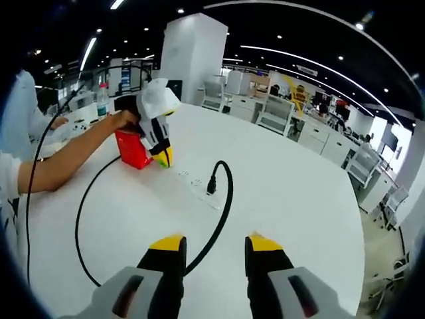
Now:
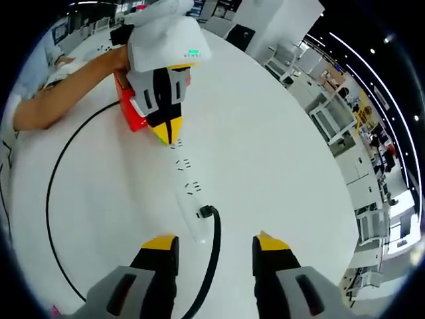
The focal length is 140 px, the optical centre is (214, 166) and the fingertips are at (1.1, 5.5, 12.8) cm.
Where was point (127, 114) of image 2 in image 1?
[133, 158]
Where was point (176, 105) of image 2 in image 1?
[166, 139]
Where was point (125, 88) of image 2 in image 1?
[134, 134]
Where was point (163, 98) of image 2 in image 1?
[159, 135]
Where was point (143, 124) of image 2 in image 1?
[146, 162]
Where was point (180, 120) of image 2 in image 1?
[171, 147]
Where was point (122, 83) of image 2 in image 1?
[131, 132]
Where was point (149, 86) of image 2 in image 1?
[151, 129]
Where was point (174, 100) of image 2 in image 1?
[165, 136]
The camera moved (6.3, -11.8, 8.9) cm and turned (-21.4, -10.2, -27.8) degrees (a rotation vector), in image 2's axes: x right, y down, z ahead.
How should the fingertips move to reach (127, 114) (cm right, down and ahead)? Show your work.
Same point in image 1: (133, 158)
Lens distortion: too large to triangulate
Depth by eye ≈ 18.3 cm
Right of the camera ≈ -13.9 cm
Down from the camera ≈ -8.4 cm
Offset = (right, down, depth) - fingertips = (-13.9, -8.4, 18.3) - (1.1, 5.5, 12.8) = (-15.0, -13.9, 5.5) cm
Would the fingertips close on that exact spot? no
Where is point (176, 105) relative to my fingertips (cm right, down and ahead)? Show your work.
Same point in image 1: (166, 139)
Lens distortion: small
With the camera's turn undone = (166, 139) rotated by (21.4, 10.2, 27.8) degrees = (220, 64)
Shift in x = 220 - 176 = 44 px
Pixels from centre = 220 - 214 = 6 px
Depth = (focal length × move right - pixels from centre × move ahead) / shift = (140 × 6.3 - 6 × 8.9) / 44 = (882 - 53.4) / 44 = 828.6 / 44 = 18.8 cm
Right of the camera ≈ -5.5 cm
Down from the camera ≈ -9.1 cm
Offset = (right, down, depth) - fingertips = (-5.5, -9.1, 18.8) - (1.1, 5.5, 12.8) = (-6.6, -14.6, 6.0) cm
Would the fingertips close on that exact spot? no
